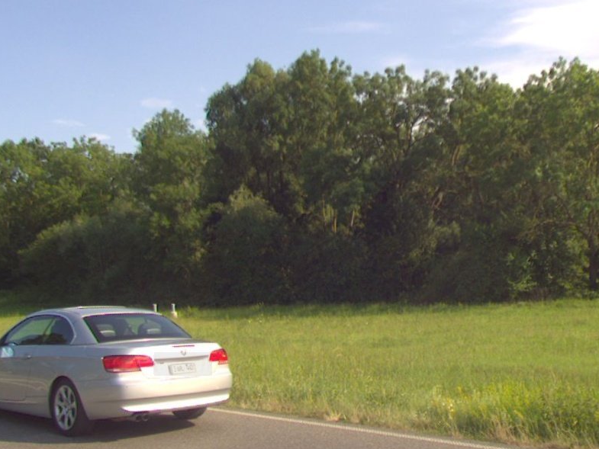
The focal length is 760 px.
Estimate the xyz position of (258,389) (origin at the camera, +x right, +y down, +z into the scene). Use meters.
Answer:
(-0.38, 1.49, 7.02)

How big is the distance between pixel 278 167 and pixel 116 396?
2120 inches

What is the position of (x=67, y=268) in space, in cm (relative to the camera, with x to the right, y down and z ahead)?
(-2111, 399, 7088)

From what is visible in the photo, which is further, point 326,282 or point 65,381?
point 326,282

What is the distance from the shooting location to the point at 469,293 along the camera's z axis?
4468cm

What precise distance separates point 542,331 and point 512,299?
55.0 ft

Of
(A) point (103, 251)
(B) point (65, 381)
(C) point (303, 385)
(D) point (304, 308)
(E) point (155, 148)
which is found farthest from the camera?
(A) point (103, 251)

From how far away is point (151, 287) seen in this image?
209 ft

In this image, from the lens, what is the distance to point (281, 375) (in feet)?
25.0

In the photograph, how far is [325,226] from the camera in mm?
60891

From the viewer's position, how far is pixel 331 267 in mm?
51559

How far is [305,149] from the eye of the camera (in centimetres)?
5984

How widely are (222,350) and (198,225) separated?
5244cm

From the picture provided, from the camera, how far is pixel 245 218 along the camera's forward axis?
186ft

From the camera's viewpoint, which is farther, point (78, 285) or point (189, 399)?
point (78, 285)

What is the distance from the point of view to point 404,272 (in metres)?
48.7

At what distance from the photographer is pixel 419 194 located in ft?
168

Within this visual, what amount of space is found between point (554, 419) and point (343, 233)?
56.0 metres

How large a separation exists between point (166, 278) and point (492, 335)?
42.5 meters

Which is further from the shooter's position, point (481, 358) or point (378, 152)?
point (378, 152)

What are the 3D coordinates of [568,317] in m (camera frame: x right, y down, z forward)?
(11.28, 3.76, 31.08)

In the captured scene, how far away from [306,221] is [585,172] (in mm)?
28120

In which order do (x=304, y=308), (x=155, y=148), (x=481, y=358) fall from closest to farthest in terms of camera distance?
(x=481, y=358)
(x=304, y=308)
(x=155, y=148)
